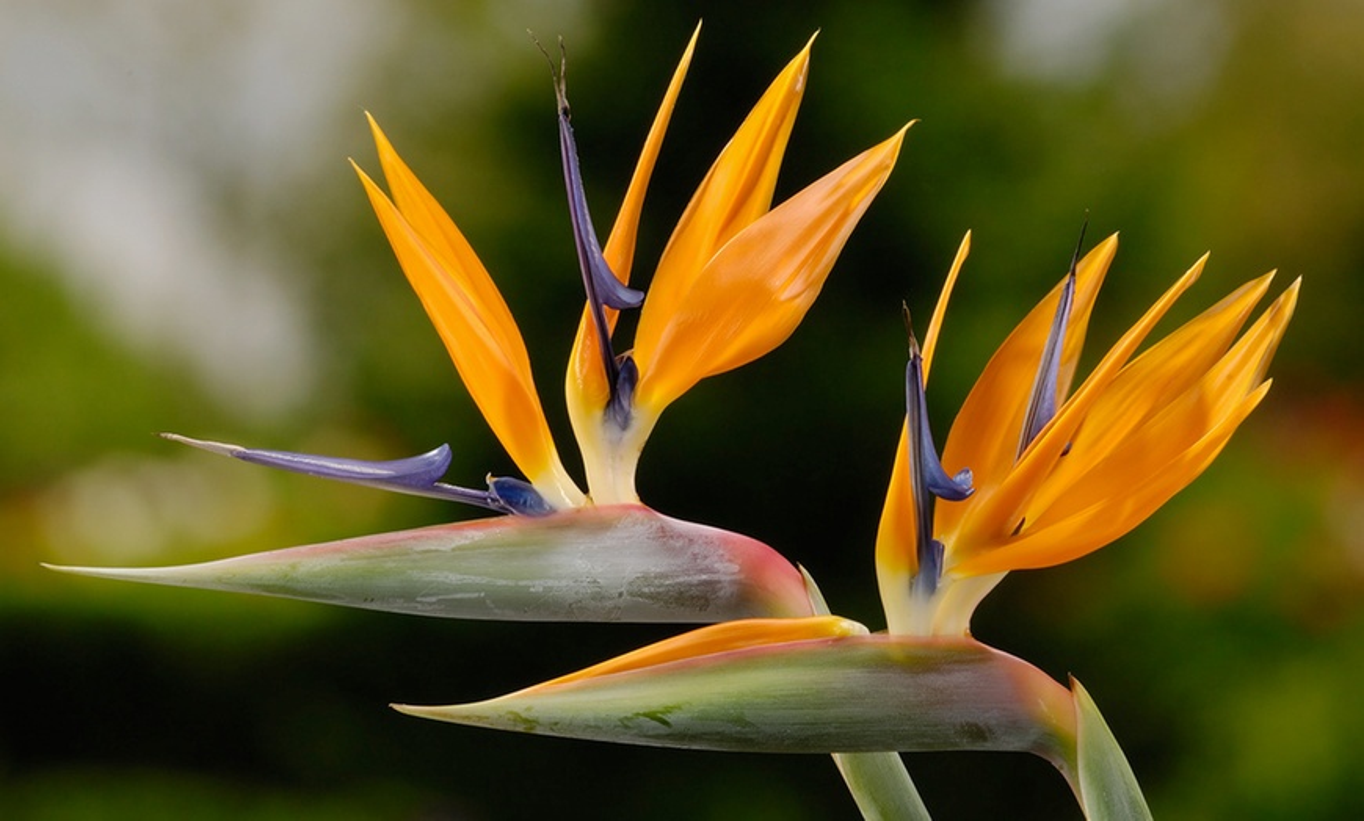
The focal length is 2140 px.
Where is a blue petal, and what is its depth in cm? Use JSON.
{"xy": [593, 254], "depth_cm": 49.8}
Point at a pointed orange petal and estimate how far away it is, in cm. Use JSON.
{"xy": [618, 260], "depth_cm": 53.5}
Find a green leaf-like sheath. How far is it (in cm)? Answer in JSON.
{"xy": [518, 567], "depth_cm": 47.3}
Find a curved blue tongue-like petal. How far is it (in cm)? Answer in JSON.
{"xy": [372, 472], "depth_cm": 48.2}
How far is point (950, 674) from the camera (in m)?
0.458
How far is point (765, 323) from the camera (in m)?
0.500
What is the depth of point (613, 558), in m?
0.475
